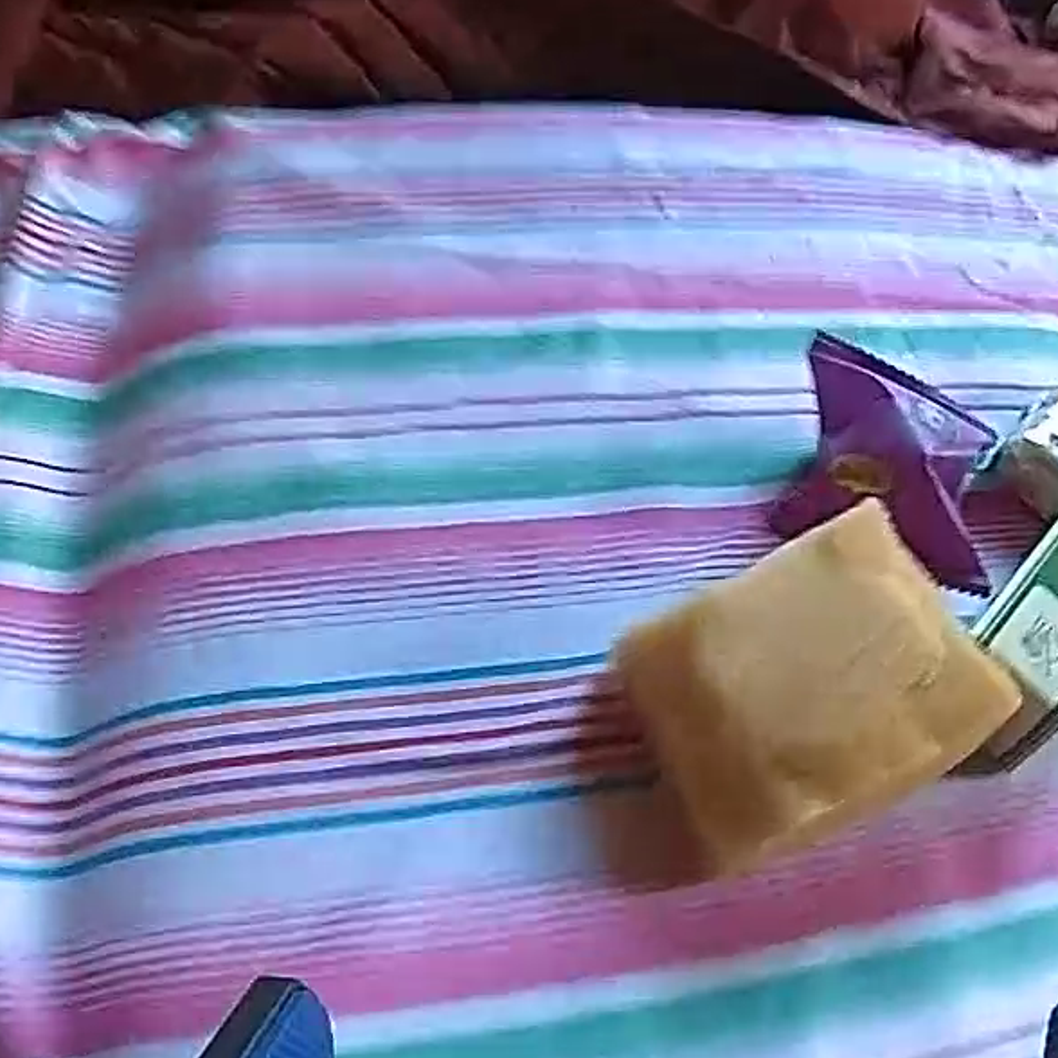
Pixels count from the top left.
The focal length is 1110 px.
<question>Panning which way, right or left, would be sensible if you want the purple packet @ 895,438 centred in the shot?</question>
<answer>Right</answer>
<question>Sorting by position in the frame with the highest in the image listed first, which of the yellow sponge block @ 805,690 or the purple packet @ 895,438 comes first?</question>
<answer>The purple packet</answer>
